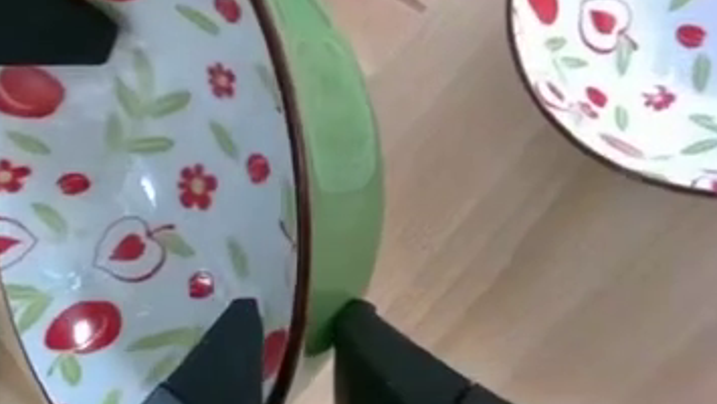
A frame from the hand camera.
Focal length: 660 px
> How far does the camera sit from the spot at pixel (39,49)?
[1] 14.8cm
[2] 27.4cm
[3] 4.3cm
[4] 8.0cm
1
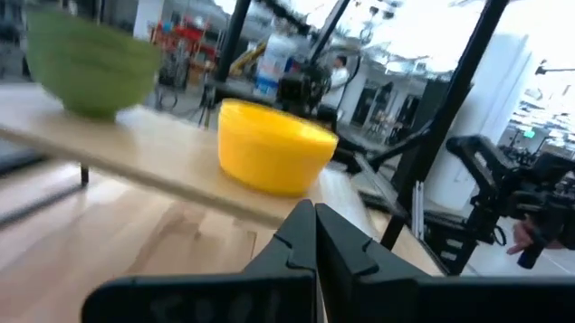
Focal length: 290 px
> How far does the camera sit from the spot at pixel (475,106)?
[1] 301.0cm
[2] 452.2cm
1
